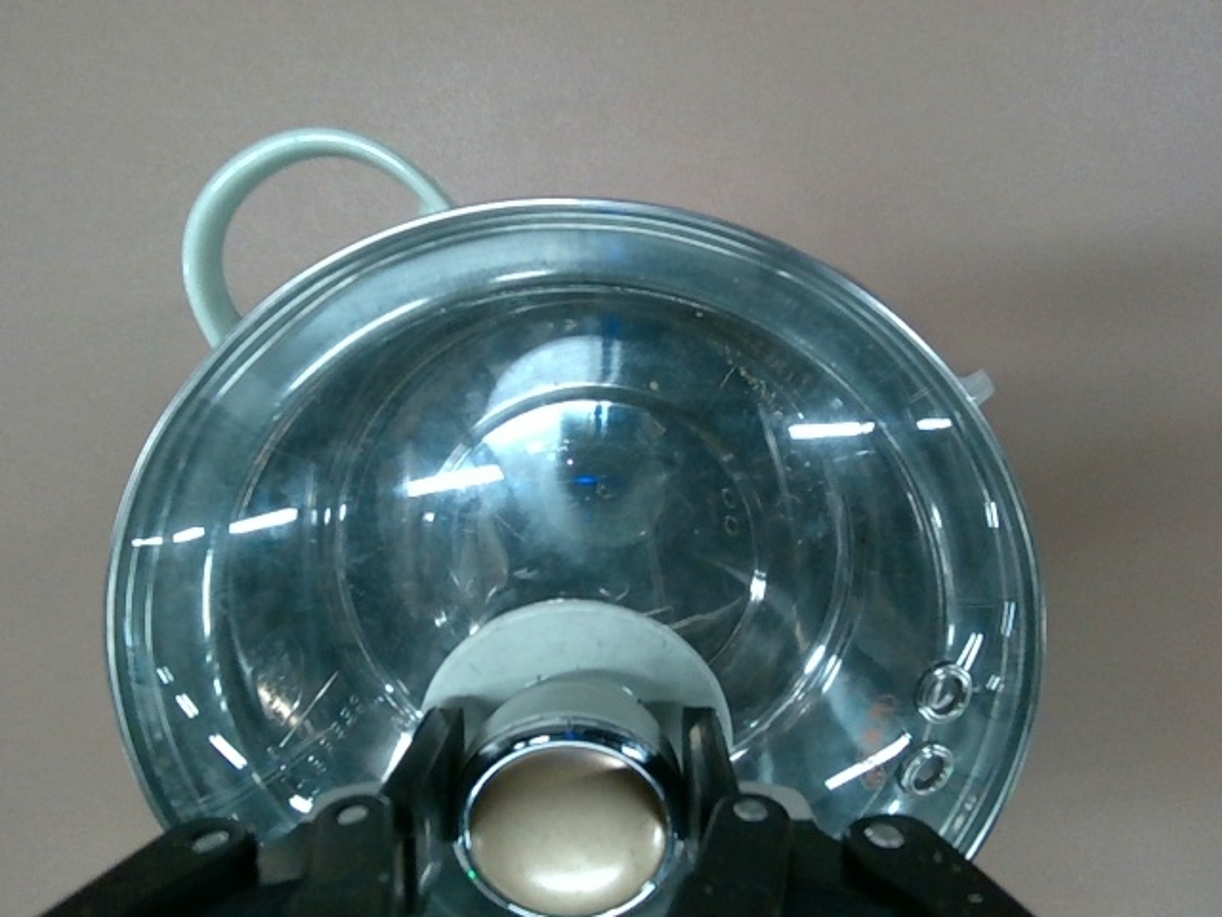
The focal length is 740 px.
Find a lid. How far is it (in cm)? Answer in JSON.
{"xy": [510, 405], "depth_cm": 21.4}
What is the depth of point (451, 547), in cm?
22.9
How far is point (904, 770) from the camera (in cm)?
19.7
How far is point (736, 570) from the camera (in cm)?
22.4
